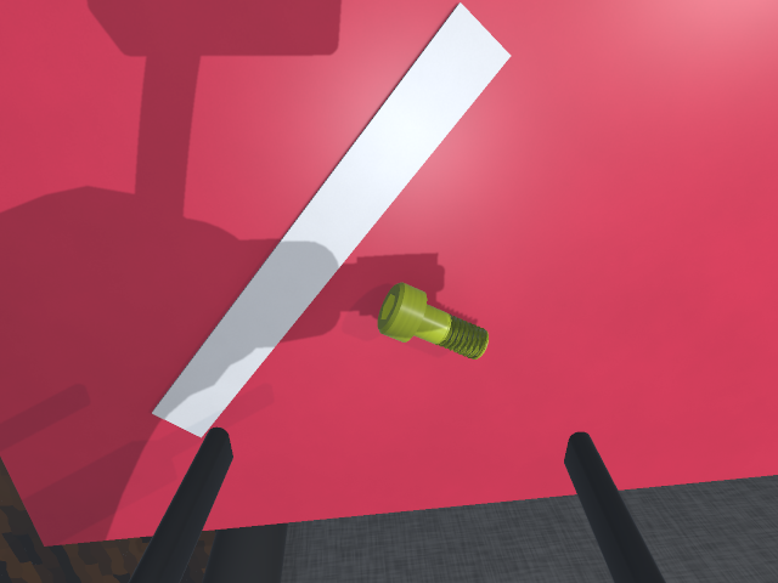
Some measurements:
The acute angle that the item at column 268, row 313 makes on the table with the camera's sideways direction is 51°.
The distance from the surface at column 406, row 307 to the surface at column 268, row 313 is 0.06 metres.
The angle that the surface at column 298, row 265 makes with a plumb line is 90°.
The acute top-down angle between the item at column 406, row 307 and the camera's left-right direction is 27°.
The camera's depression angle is 65°.
